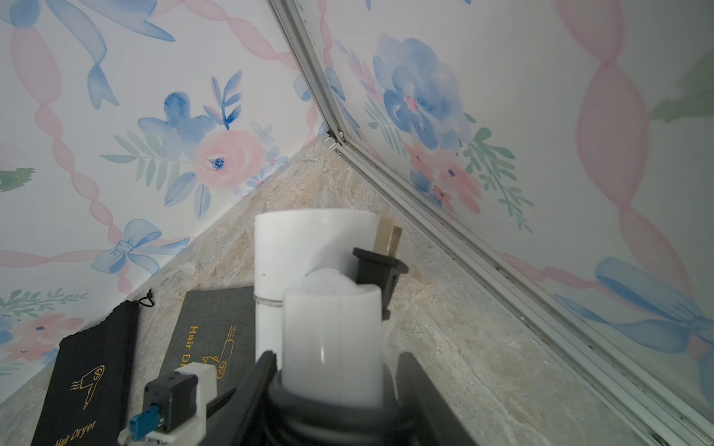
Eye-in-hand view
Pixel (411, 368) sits 8 centimeters from the camera.
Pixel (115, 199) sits 44 centimeters from the camera.
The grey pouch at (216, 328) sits 46 centimeters from the camera.
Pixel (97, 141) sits 39 centimeters from the camera.
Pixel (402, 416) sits 7 centimeters from the camera.
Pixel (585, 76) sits 14 centimeters from the camera.
